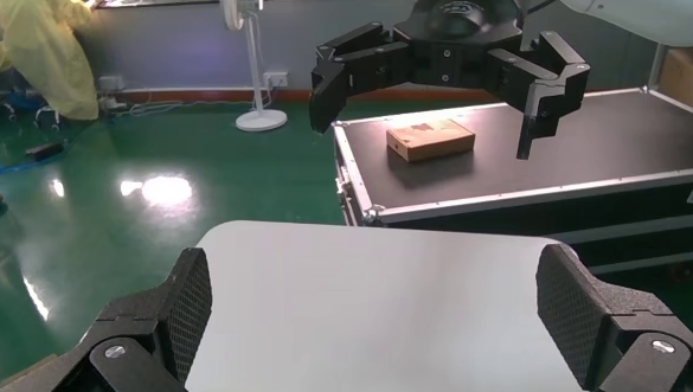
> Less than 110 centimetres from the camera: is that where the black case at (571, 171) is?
No
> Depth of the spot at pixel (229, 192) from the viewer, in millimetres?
~2488 millimetres
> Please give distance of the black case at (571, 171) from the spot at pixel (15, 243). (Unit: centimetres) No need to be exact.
~209 centimetres
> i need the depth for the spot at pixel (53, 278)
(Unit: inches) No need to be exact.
~74 inches
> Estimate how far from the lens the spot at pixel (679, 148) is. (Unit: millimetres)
~1564 millimetres
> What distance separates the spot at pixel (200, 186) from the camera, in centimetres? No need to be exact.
~253 centimetres
